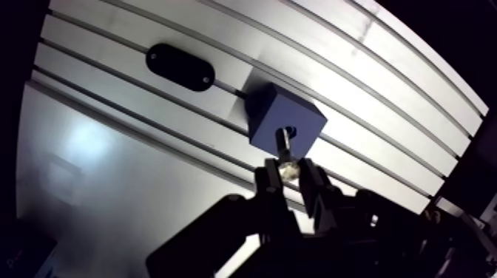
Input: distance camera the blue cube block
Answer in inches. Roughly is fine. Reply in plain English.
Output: 13 inches.
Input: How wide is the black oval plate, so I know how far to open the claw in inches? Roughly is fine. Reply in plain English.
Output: Looks like 2 inches.
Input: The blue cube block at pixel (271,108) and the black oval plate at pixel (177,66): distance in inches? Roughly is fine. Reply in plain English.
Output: Roughly 6 inches in a straight line.
